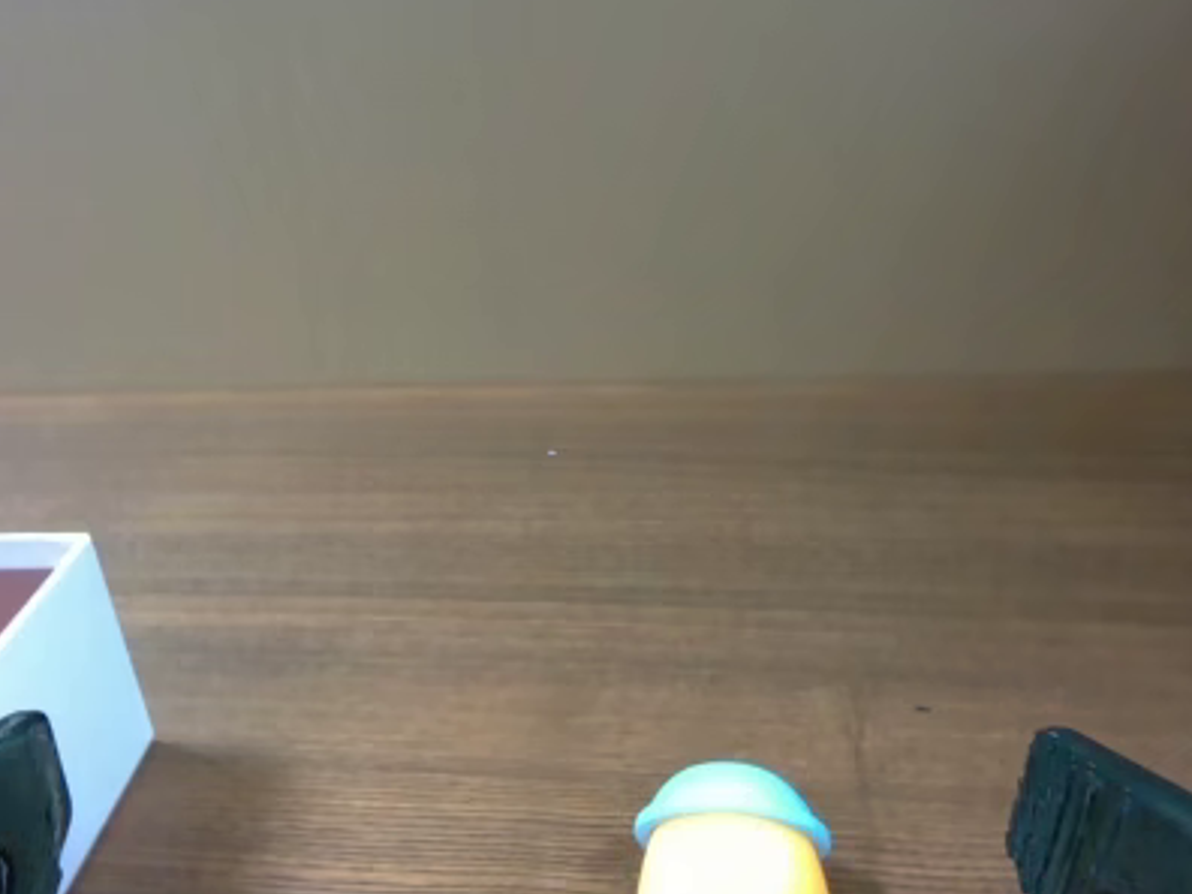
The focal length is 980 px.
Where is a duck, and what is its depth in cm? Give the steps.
Location: (732, 856)
Opposite edges: (642, 856), (826, 856)
Size in the image = 826 - 642 = 184 px
Actual size ≈ 5.0 cm
Depth = focal length · actual size / size in the image = 980 · 5.0 / 184 = 26.6 cm
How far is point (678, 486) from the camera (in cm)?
51.7
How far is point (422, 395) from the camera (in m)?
0.635
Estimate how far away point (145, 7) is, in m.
0.562
